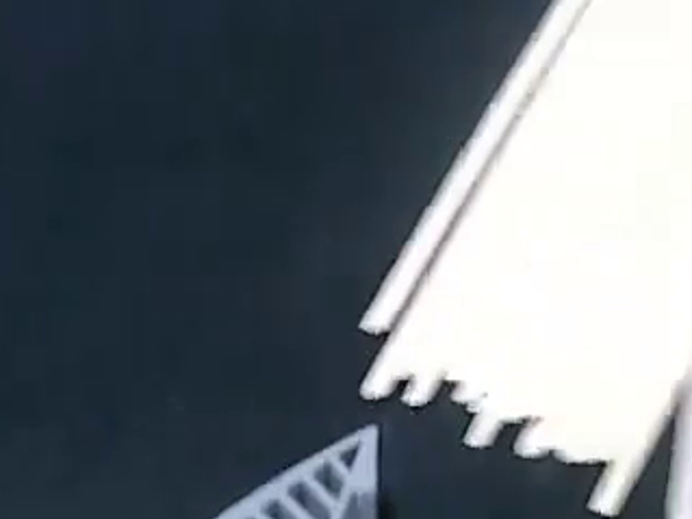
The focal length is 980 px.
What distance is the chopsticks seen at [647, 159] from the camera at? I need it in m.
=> roughly 0.283m
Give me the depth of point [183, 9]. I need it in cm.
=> roughly 31.2cm
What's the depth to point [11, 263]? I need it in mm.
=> roughly 304mm
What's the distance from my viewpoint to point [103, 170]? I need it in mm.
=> roughly 306mm
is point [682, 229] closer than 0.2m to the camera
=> no
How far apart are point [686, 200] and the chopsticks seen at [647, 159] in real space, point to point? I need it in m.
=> roughly 0.017m
